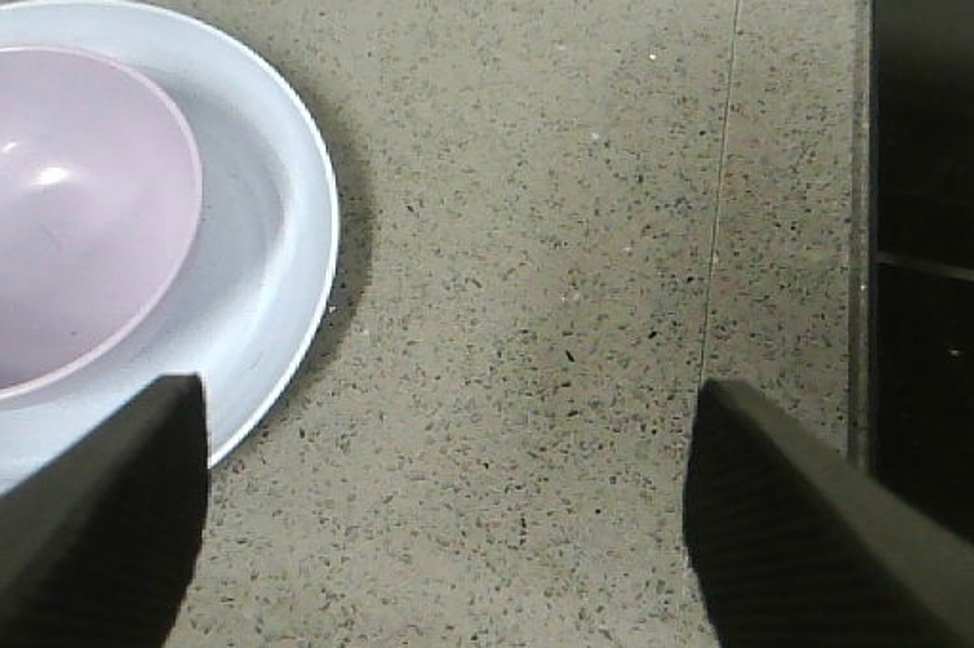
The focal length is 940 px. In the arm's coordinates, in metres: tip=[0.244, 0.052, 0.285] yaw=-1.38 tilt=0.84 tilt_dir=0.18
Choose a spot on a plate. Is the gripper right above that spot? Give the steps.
Plate: at (241, 311)
Going straight down, the gripper lands at: (436, 592)
Error right in the image: about -0.072 m
Error up in the image: about 0.093 m
Image right, in the arm's axes = (cos(yaw), sin(yaw)) = (cos(-1.38), sin(-1.38)) = (0.190, -0.982)
Image up, in the arm's axes = (-sin(yaw), cos(yaw)) = (0.982, 0.190)
Move = error right * image right + error up * image up = -0.072 * (0.190, -0.982) + 0.093 * (0.982, 0.190) = (0.078, 0.088) m
Target = tip + move = (0.244, 0.052) + (0.078, 0.088) = (0.322, 0.140) m
Distance to move = sqrt(0.078^2 + 0.088^2) = 0.118 m
Lined up (within 0.02 m)? 0.118 >= 0.02, so no
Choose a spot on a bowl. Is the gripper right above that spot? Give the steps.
Bowl: at (25, 178)
Going straight down, the gripper lands at: (436, 592)
Error right in the image: about -0.161 m
Error up in the image: about 0.147 m
Image right, in the arm's axes = (cos(yaw), sin(yaw)) = (cos(-1.38), sin(-1.38)) = (0.190, -0.982)
Image up, in the arm's axes = (-sin(yaw), cos(yaw)) = (0.982, 0.190)
Move = error right * image right + error up * image up = -0.161 * (0.190, -0.982) + 0.147 * (0.982, 0.190) = (0.114, 0.186) m
Target = tip + move = (0.244, 0.052) + (0.114, 0.186) = (0.358, 0.238) m
Distance to move = sqrt(0.114^2 + 0.186^2) = 0.218 m
Lined up (within 0.02 m)? 0.218 >= 0.02, so no
